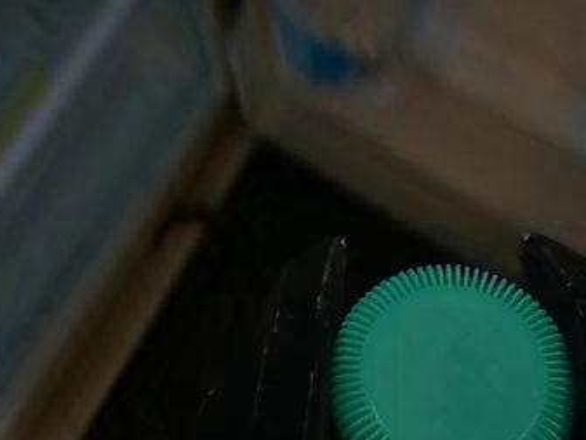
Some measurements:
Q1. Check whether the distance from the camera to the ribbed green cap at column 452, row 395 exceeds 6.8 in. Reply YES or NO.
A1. NO

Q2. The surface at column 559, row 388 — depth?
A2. Looks like 3.0 in.

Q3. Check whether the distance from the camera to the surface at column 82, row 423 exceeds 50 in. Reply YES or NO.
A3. NO

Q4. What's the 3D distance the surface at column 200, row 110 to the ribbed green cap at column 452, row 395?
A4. Around 22.1 in.

